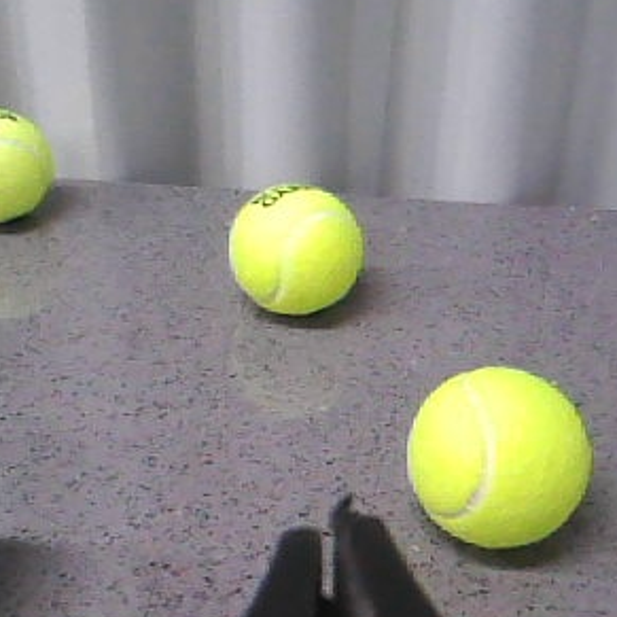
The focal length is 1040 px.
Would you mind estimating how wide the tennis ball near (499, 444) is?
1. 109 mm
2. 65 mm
2

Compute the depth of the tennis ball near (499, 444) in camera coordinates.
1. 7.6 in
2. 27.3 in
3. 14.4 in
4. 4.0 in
3

